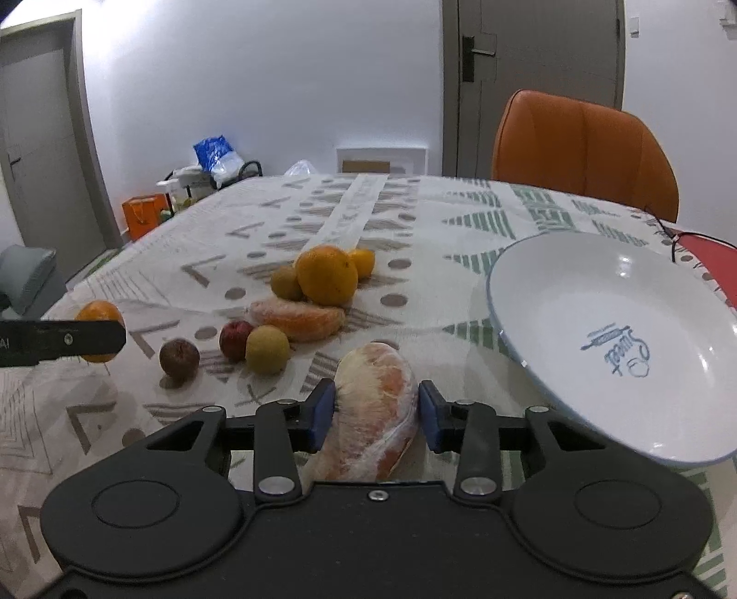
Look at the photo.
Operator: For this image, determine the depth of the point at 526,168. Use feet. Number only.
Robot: 2.0
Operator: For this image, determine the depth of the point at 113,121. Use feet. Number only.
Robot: 5.6
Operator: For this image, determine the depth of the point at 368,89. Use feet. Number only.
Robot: 4.7
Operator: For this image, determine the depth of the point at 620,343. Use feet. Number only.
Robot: 0.6
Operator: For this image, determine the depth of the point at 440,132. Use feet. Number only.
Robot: 4.9
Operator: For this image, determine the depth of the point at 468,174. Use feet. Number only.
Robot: 5.2
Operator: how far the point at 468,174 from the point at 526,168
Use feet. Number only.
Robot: 3.5
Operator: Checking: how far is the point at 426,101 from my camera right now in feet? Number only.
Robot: 4.7
